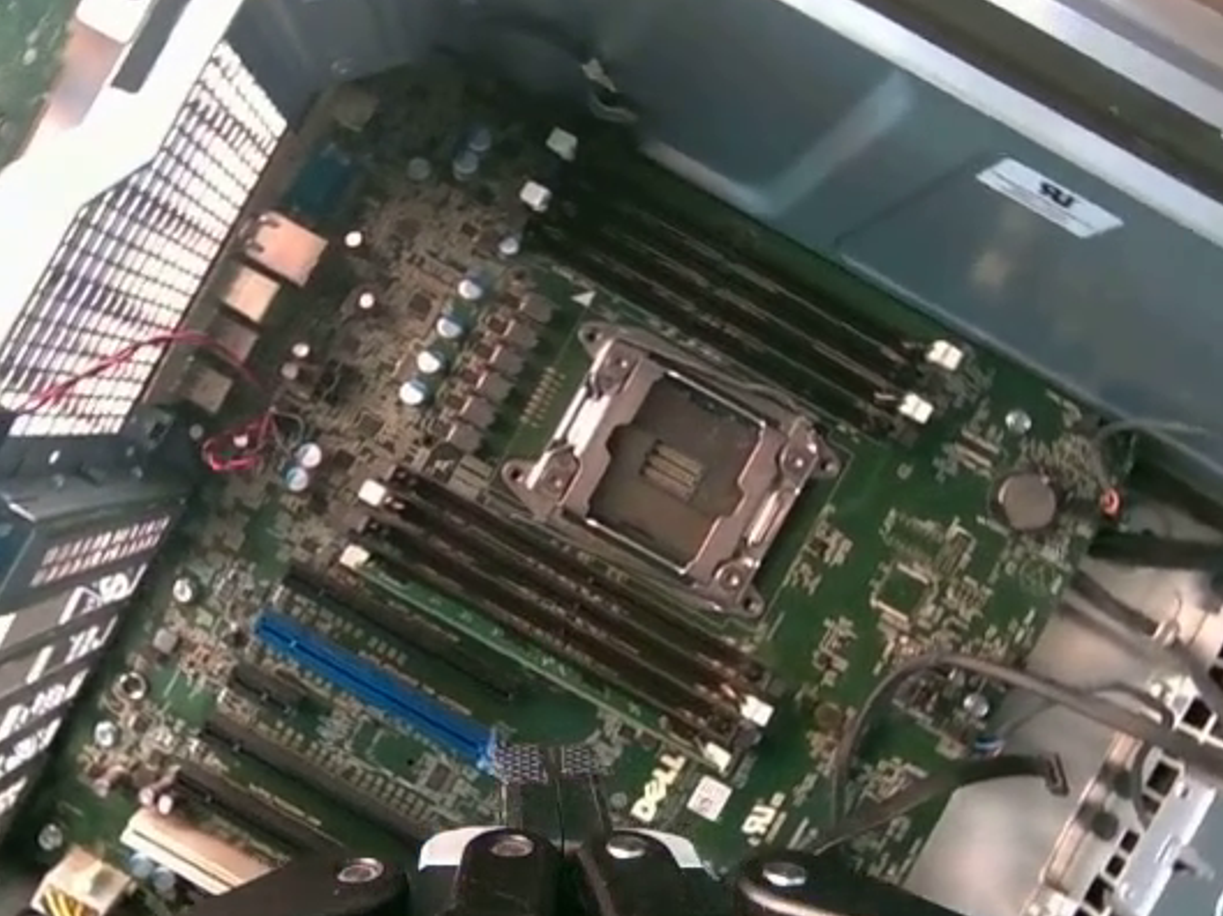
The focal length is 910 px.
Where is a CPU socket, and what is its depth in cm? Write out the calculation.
Position in the image: (676, 461)
Opposite edges: (567, 410), (783, 520)
Span in pixels = √((783 − 567)² + (520 − 410)²) = 242 px
True span ≈ 8.5 cm
Depth = focal length × true span ÷ span in pixels = 910 × 8.5 ÷ 242 = 32.0 cm
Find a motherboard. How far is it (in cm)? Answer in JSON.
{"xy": [613, 482], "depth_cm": 32.1}
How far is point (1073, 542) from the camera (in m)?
0.32
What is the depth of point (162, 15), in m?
0.19
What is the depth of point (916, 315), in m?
0.32
